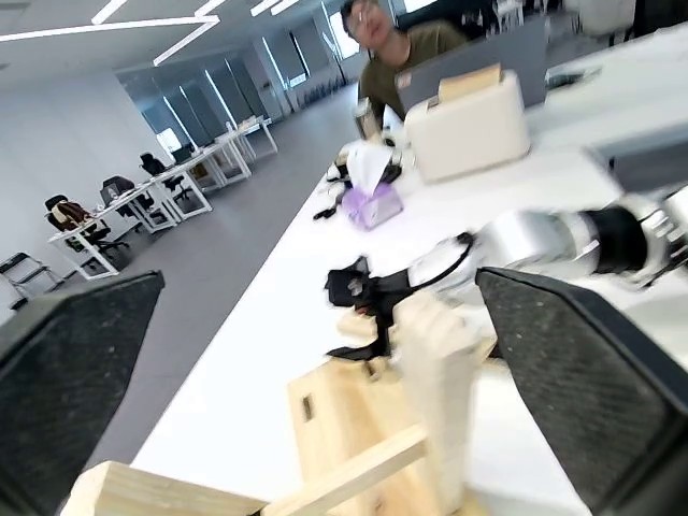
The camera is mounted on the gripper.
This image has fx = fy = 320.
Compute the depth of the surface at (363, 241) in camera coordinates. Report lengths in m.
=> 0.768 m
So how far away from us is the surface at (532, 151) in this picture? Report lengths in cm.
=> 75.8 cm
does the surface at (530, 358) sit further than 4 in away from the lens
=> no
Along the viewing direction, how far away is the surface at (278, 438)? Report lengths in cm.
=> 42.0 cm
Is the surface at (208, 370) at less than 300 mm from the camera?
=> no
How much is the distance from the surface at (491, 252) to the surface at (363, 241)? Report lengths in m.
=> 0.485 m
